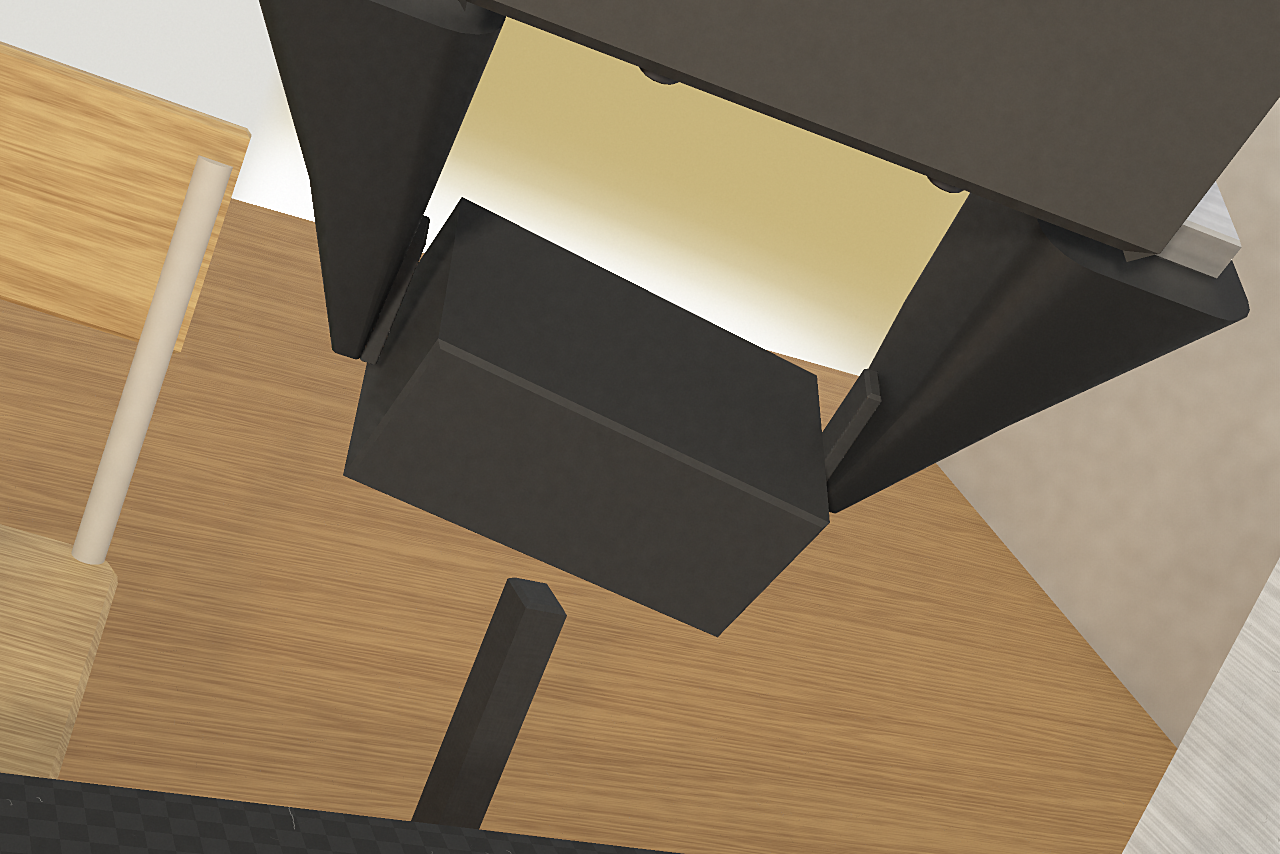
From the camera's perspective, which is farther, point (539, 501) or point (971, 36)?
point (539, 501)

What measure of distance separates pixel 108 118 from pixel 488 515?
4.026ft

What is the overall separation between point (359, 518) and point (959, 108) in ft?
9.490

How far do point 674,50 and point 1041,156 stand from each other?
0.040 m

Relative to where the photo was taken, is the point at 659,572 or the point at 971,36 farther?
the point at 659,572

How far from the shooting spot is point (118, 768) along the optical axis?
2046mm

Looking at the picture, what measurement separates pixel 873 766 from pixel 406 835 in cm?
213.2

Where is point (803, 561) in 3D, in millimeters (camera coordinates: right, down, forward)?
(348, 286, 3728)

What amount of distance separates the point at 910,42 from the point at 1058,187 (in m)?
0.024

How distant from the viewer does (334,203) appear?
0.203 m

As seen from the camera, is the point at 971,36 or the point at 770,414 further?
the point at 770,414

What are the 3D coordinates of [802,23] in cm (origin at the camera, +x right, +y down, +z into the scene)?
(1.6, -4.0, 17.3)

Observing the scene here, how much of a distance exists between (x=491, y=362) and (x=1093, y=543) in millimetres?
4017

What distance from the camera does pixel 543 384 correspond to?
0.216m

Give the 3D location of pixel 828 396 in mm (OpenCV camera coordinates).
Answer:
(569, -92, 5286)

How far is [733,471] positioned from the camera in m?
0.226

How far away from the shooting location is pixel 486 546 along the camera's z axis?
312.2 cm

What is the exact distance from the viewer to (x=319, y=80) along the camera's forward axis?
0.189 m

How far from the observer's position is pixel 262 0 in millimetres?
184

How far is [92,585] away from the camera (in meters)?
1.441

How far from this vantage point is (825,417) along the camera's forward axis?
5019mm
